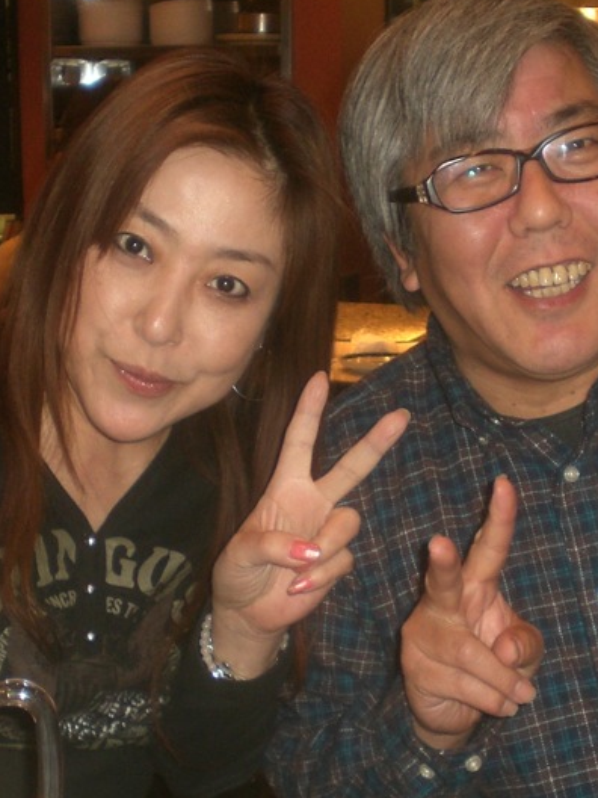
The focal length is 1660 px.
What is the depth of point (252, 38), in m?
4.49
